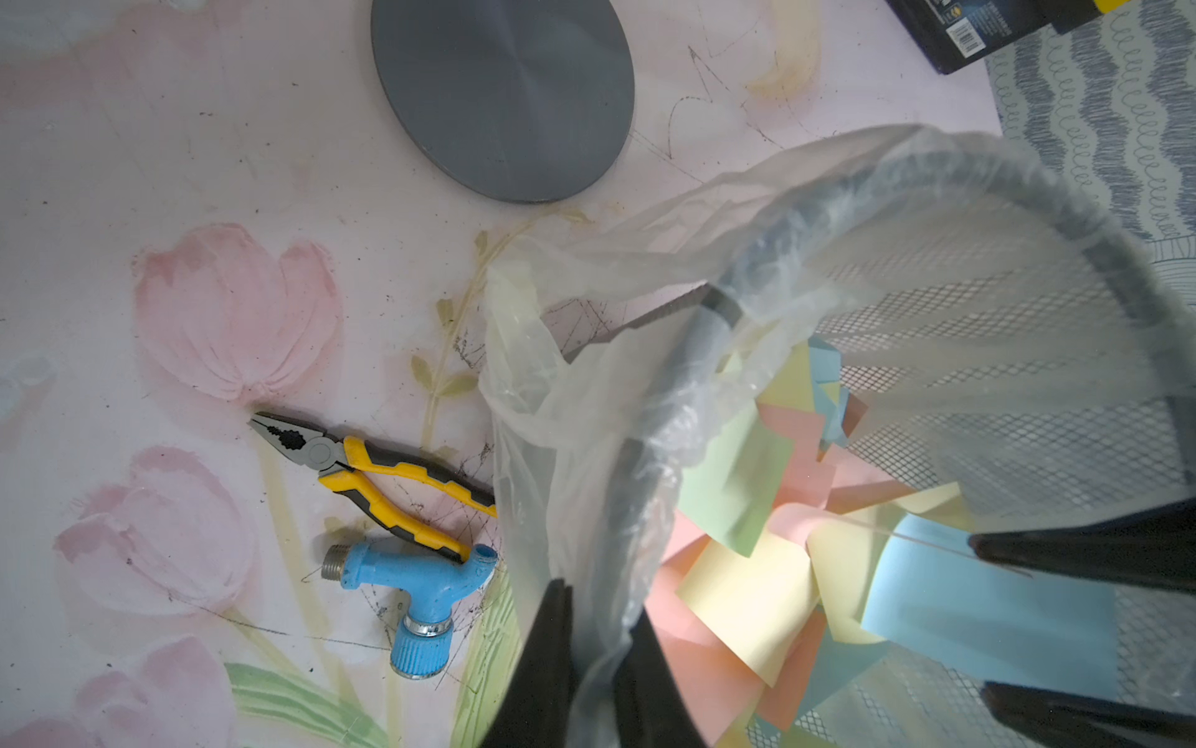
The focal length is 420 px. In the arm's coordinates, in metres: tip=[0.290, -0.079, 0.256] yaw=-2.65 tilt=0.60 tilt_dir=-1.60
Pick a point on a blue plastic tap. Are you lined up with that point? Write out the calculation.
Blue plastic tap: at (415, 596)
Spot straight below the gripper: (495, 456)
Gap right in the image ~ -0.050 m
Gap up in the image ~ -0.090 m
Image right, in the arm's axes = (cos(yaw), sin(yaw)) = (cos(-2.65), sin(-2.65)) = (-0.882, -0.472)
Image up, in the arm's axes = (-sin(yaw), cos(yaw)) = (0.472, -0.882)
Move = gap right * image right + gap up * image up = -0.050 * (-0.882, -0.472) + (-0.090) * (0.472, -0.882) = (0.002, 0.103) m
Goal = tip + move = (0.290, -0.079) + (0.002, 0.103) = (0.292, 0.024) m
Distance to move = sqrt(0.002**2 + 0.103**2) = 0.103 m
Lined up (within 0.02 m)? 0.103 >= 0.02, so no
